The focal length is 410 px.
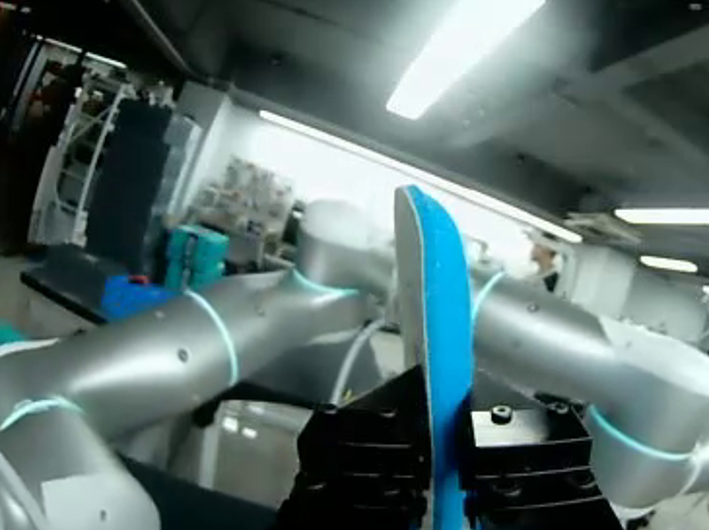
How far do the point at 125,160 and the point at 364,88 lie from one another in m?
3.209

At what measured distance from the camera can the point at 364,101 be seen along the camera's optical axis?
4.582 metres

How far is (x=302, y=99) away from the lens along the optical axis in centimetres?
463.1

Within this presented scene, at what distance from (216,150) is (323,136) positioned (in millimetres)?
1426

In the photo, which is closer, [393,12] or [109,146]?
[109,146]

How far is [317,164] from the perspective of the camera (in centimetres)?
509.9

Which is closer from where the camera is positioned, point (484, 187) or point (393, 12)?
point (393, 12)

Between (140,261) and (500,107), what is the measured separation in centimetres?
312.0

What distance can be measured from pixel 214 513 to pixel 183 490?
0.080 meters

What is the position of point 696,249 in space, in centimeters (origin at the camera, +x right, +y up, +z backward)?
(482.0, 10.4, -437.8)

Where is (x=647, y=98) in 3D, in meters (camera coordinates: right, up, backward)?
(2.178, 1.255, -2.332)

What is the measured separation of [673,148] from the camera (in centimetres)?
268.5

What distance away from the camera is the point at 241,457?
1.523 m

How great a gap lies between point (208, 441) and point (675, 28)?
9.612ft

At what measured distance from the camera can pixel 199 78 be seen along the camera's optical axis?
16.131ft

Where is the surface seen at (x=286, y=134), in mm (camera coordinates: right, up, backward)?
(-920, 1637, -5075)

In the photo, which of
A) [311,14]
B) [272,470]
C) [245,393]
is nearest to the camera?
[245,393]

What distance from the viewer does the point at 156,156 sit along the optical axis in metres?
1.646

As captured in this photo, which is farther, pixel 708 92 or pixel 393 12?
pixel 393 12

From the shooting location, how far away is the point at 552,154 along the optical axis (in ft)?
13.247

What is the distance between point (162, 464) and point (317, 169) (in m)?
4.252

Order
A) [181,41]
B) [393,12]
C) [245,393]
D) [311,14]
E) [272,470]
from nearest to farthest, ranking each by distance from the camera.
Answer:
[245,393] < [272,470] < [393,12] < [311,14] < [181,41]

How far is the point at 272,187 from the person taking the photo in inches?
189.97
